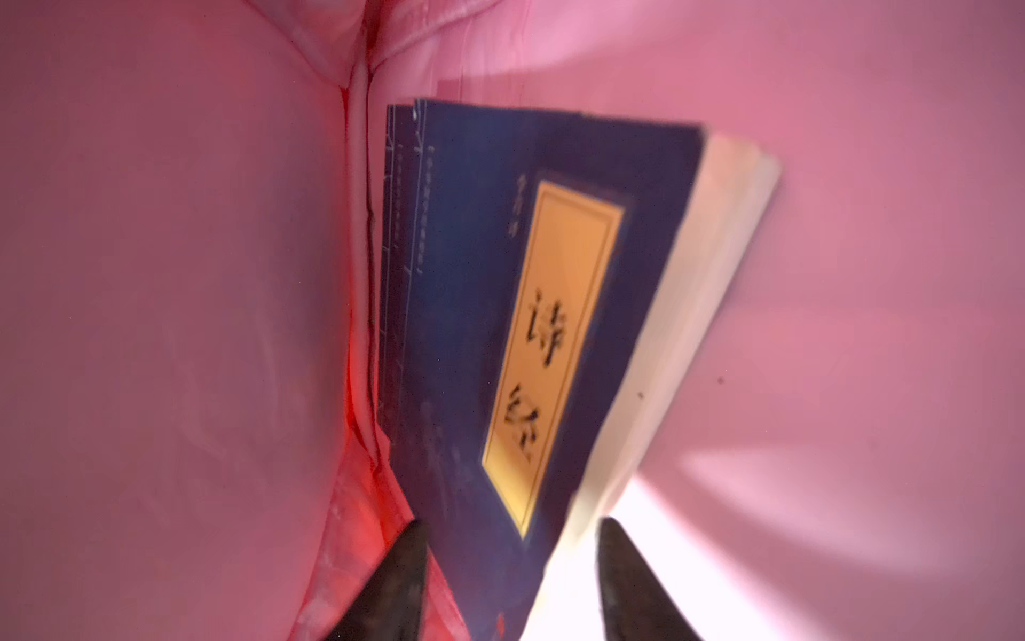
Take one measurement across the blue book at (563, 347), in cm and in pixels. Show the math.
Physical size ≈ 13.1 cm
Edge pixels: (538, 612), (585, 115)
Size in the image = √((585 − 538)² + (612 − 115)²) = 499 px
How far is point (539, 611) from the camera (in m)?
0.113
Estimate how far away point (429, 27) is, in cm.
13.5
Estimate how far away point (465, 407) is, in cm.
13.3
